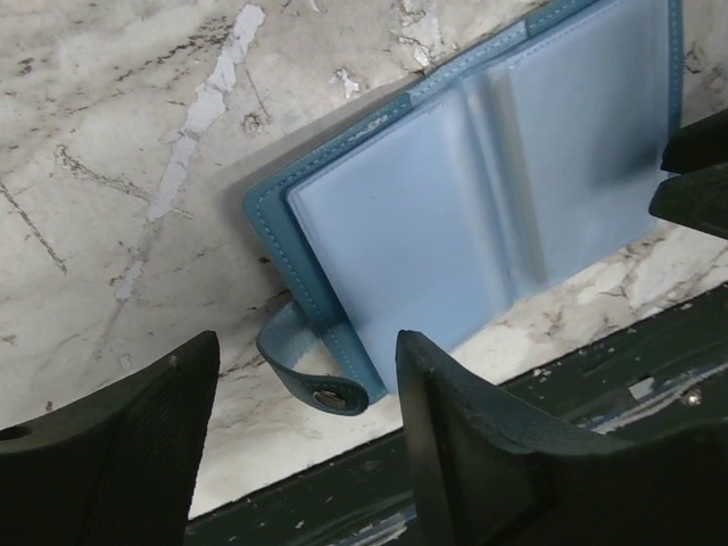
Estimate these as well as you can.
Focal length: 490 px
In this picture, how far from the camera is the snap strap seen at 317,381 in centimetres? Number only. 14.0
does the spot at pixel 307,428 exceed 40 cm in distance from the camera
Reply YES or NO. NO
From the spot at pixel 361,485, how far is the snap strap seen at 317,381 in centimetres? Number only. 11.6
